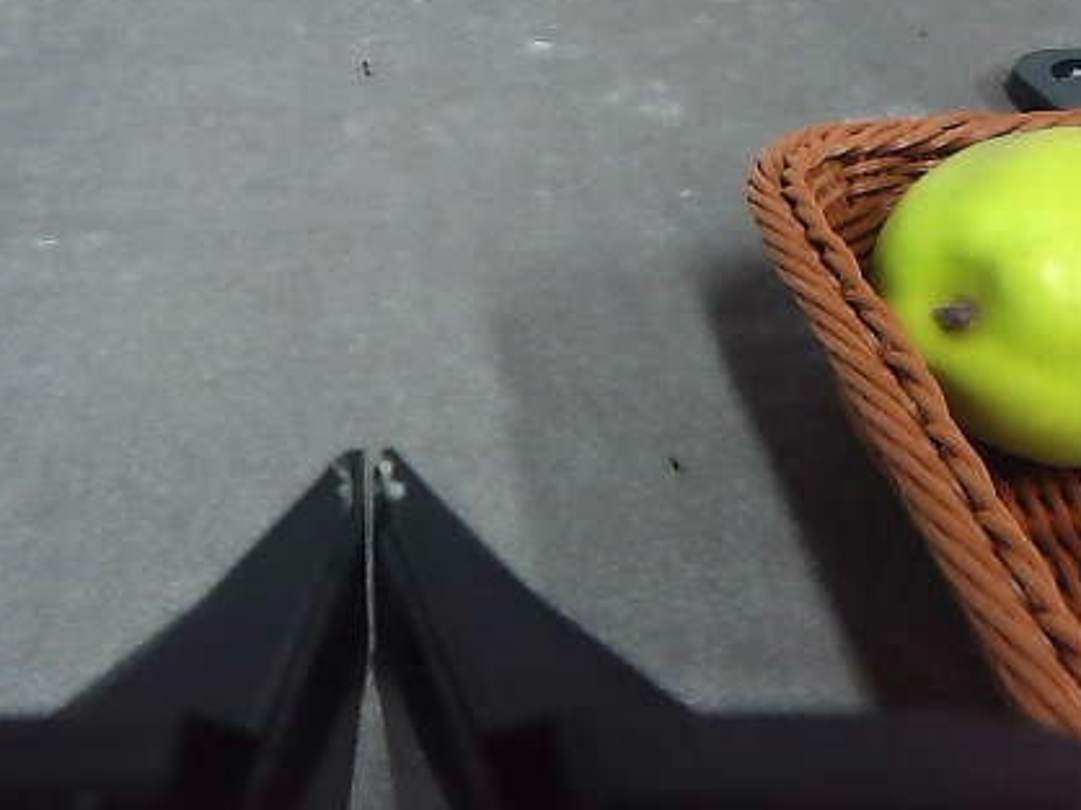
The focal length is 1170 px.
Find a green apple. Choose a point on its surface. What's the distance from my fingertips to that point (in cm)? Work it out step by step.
Where the fingertips would meet: pixel (367, 490), depth ≈ 13.3 cm
Green apple: pixel (1025, 262), depth ≈ 23.4 cm
Forward = object depth − fingertip depth = 23.4 − 13.3 = 10.1 cm
Right of the fingertips ≈ 13.0 cm
Down from the fingertips ≈ -2.5 cm
Total distance = √(forward² + right² + down²) = √(10.1² + 13.0² + (-2.5)²) = 16.7 cm
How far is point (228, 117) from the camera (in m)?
0.477
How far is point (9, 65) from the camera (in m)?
0.535
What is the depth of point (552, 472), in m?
0.297
